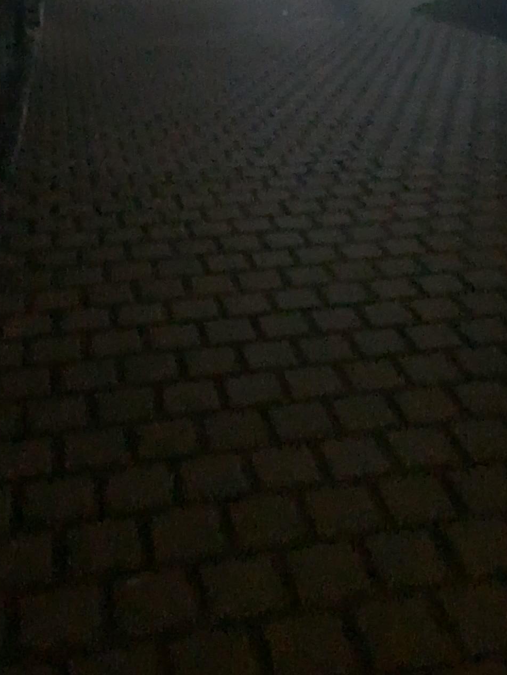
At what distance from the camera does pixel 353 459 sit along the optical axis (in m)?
2.38

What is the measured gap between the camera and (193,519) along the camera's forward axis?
7.15 feet

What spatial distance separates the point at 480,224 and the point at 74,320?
6.38ft

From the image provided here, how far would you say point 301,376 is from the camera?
2777 mm

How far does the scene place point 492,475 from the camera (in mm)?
2316

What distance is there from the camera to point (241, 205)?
4.21 metres

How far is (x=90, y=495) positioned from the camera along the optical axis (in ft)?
7.42

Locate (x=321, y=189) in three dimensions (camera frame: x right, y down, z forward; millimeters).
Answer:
(353, -773, 4399)

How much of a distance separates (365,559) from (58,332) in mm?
1470

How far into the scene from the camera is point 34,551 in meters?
2.07

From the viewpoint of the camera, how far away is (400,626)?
187 cm

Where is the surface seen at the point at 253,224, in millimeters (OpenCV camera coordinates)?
(0, -527, 3970)

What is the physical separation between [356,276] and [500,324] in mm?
639

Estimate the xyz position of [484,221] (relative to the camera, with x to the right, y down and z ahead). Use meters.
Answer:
(1.09, -0.55, 3.97)

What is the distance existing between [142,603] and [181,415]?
74cm

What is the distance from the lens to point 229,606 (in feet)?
6.30
